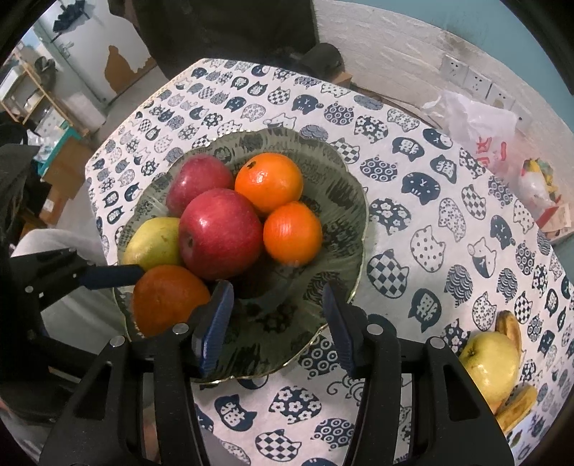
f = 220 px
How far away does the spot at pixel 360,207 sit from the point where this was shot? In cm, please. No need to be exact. ~15 centimetres
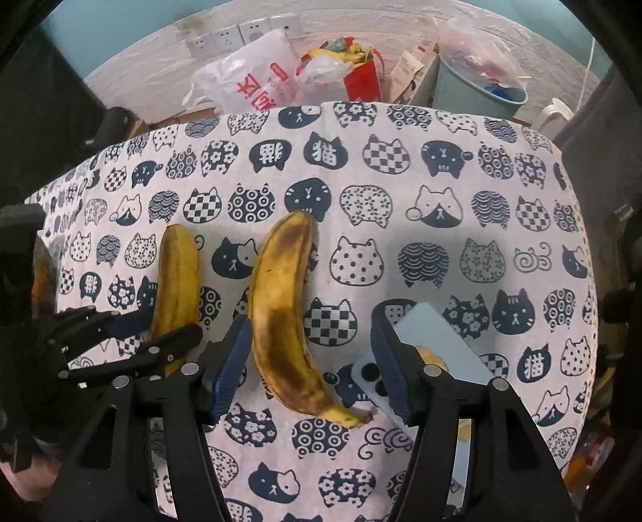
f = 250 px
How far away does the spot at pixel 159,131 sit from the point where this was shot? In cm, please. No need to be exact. ~22 centimetres
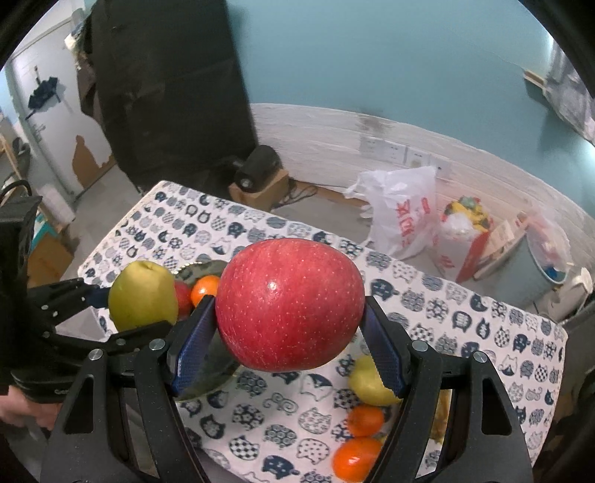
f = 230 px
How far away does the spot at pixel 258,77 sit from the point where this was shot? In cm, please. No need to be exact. ~75 centimetres
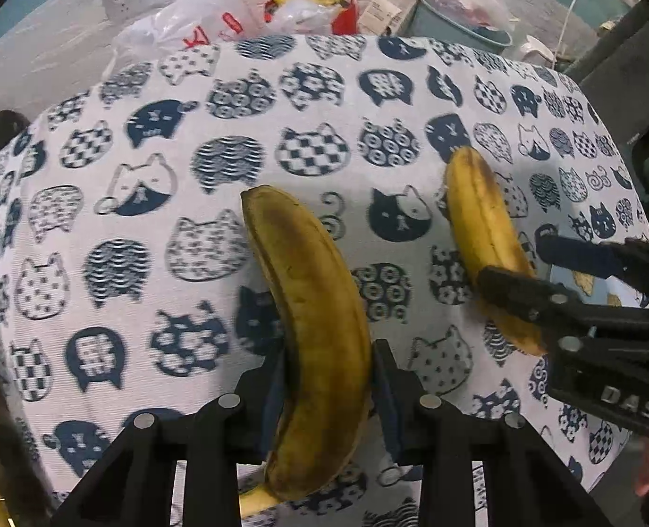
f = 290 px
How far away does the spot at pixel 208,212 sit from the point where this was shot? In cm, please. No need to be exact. ~14 centimetres
